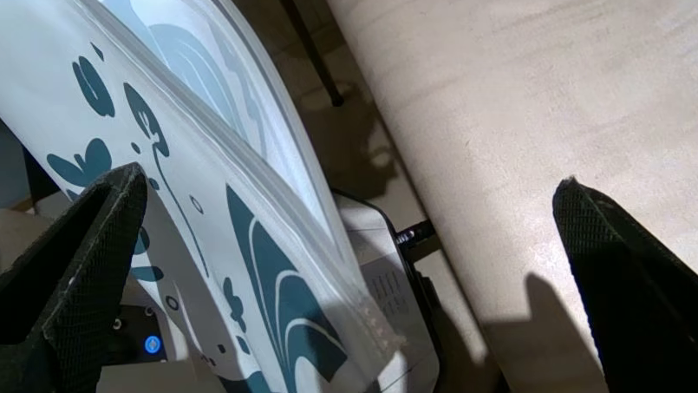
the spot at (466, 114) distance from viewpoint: 11.2 inches
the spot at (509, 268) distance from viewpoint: 10.5 inches
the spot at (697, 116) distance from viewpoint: 10.1 inches
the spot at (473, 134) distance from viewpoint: 11.1 inches
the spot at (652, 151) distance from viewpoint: 10.2 inches
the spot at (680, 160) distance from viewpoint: 10.1 inches
